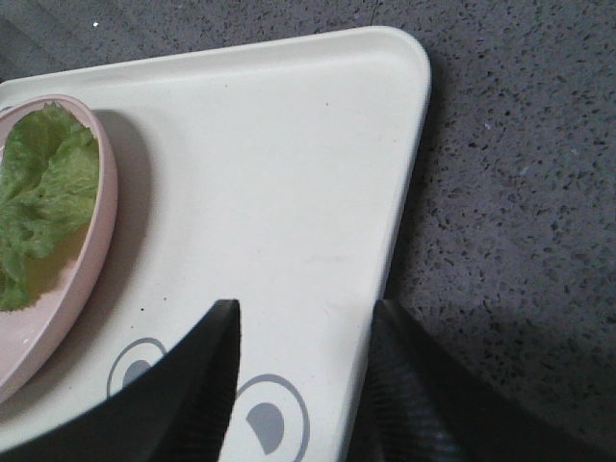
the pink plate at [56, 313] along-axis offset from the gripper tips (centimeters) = 8.1
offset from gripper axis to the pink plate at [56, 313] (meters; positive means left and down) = (0.110, 0.043)
